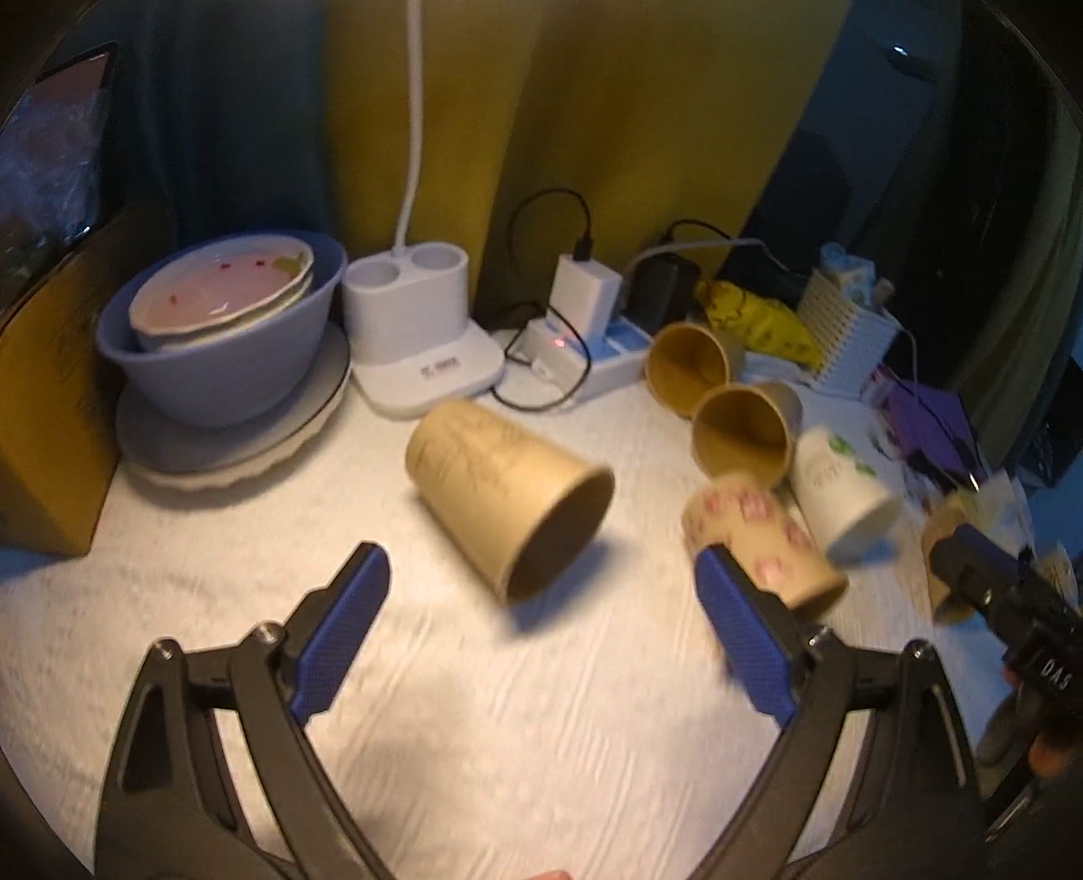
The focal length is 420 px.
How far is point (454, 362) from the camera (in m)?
0.275
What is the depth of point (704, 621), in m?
0.189
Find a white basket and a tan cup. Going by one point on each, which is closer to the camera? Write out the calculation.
White basket: at (855, 337), depth ≈ 33.1 cm
Tan cup: at (520, 506), depth ≈ 14.5 cm
Compare the depths: 14.5 < 33.1
Closer to the camera: tan cup
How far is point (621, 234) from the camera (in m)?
0.295
